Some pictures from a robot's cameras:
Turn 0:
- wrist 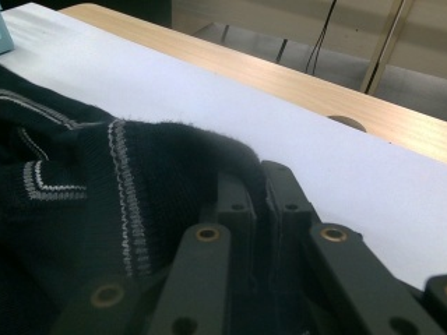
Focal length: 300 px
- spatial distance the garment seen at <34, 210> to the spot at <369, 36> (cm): 141.3
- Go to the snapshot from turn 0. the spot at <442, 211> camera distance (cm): 22.5
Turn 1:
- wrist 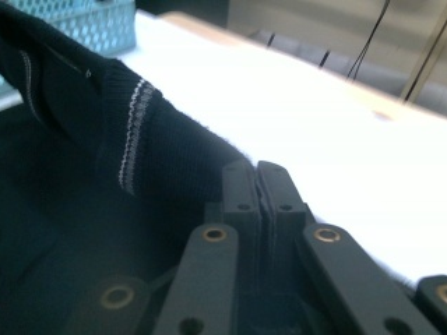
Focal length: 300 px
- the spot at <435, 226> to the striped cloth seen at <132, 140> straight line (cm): 29.4
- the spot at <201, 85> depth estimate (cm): 46.1
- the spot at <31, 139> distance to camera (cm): 35.5
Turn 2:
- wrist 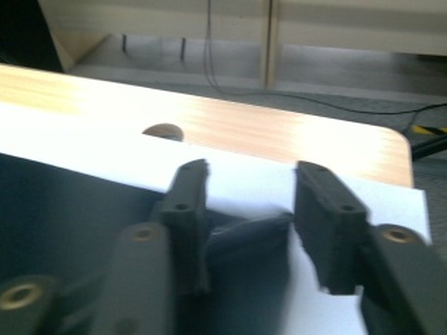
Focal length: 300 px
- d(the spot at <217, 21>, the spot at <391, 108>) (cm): 88.0
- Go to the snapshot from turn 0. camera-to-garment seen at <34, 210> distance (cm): 15.4
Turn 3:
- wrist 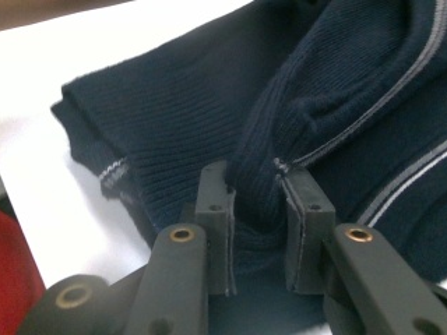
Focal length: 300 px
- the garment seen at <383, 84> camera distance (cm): 14.1
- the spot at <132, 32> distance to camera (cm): 29.9
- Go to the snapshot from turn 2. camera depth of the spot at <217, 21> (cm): 133.6
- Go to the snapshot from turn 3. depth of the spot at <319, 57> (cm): 15.0
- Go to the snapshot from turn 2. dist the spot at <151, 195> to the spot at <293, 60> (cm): 165.0
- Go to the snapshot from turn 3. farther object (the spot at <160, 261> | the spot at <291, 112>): spot at <291, 112>
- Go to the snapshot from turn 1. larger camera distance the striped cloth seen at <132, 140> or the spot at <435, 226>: spot at <435, 226>
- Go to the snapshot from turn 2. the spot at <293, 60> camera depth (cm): 170.5
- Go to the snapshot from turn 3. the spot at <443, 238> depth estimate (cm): 13.3
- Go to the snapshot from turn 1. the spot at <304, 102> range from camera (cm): 43.6
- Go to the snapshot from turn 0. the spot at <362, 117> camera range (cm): 33.9
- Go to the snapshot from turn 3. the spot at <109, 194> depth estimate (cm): 18.6
